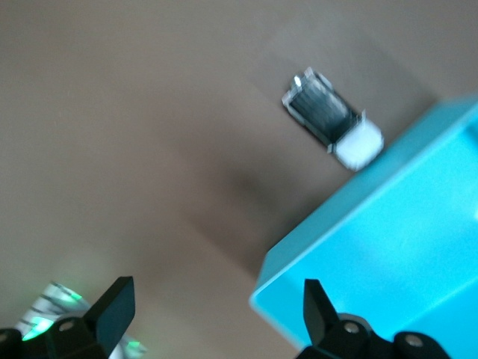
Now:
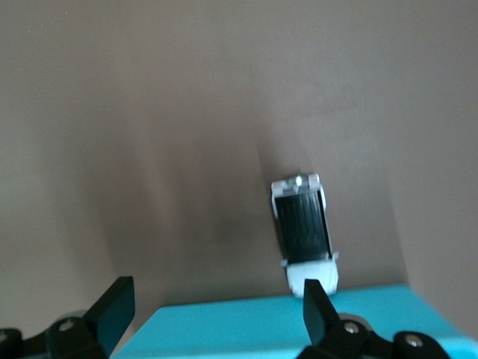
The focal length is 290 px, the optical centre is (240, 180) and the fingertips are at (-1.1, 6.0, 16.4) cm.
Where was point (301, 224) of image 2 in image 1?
[320, 109]
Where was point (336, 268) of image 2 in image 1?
[372, 124]
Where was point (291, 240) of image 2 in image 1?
[321, 125]
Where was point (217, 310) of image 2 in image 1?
[307, 220]
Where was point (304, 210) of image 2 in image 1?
[315, 97]
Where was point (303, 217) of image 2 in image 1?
[317, 101]
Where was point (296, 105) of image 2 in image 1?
[260, 33]
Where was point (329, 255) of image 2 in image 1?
[357, 117]
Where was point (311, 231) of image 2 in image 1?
[331, 108]
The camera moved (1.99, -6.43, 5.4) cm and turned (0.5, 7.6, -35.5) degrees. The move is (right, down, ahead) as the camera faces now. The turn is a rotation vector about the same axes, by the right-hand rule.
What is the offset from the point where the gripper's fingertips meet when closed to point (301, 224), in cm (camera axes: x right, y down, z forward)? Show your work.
In image 1: (320, 109)
Lens distortion: small
With the camera's turn undone = (320, 109) rotated by (-0.5, -7.6, 35.5) degrees = (306, 160)
Shift in y = 160 − 224 = -64 px
Pixels from centre = 160 − 180 = -20 px
Depth = (focal length × move down − pixels from centre × move ahead) ÷ shift = (290 × (-6.43) − (-20) × 5.4) ÷ (-64) = (-1864.7 − (-108)) ÷ (-64) = -1756.7 ÷ (-64) = 27.4 cm
Right of the camera = (x − centre x) × depth ÷ focal length = (301 − 240) × 27.4 ÷ 290 = 5.8 cm
Down from the camera = (y − centre y) × depth ÷ focal length = (224 − 180) × 27.4 ÷ 290 = 4.2 cm
From the fingertips = (right, down, depth) − fingertips = (5.8, 4.2, 27.4) − (-1.1, 6.0, 16.4) = (6.9, -1.8, 11.0) cm
Would closing now pinch that exact spot? no
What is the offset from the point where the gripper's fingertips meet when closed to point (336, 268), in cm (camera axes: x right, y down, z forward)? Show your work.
In image 1: (372, 124)
Lens distortion: small
With the camera's turn undone = (372, 124) rotated by (-0.5, -7.6, 35.5) degrees = (337, 201)
Shift in y = 201 − 268 = -67 px
Pixels from centre = 201 − 180 = 21 px
Depth = (focal length × move down − pixels from centre × move ahead) ÷ shift = (290 × (-6.43) − 21 × 5.4) ÷ (-67) = (-1864.7 − 113.4) ÷ (-67) = -1978.1 ÷ (-67) = 29.5 cm
Right of the camera = (x − centre x) × depth ÷ focal length = (336 − 240) × 29.5 ÷ 290 = 9.8 cm
Down from the camera = (y − centre y) × depth ÷ focal length = (268 − 180) × 29.5 ÷ 290 = 9.0 cm
From the fingertips = (right, down, depth) − fingertips = (9.8, 9.0, 29.5) − (-1.1, 6.0, 16.4) = (10.9, 3.0, 13.1) cm
Would closing now pinch that exact spot? no
